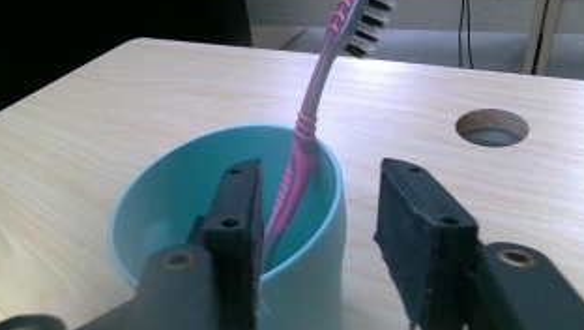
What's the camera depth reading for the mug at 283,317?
Approximately 130 mm
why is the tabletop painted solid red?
it isn't red, the tabletop has a light wood grain look.
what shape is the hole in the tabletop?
round
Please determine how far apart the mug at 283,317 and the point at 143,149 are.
Approximately 289 mm
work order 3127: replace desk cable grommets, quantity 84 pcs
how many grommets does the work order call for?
84 pcs
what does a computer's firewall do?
it filters network traffic to block unwanted connections.
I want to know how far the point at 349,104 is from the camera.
Approximately 366 mm
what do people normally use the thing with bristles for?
cleaning teeth
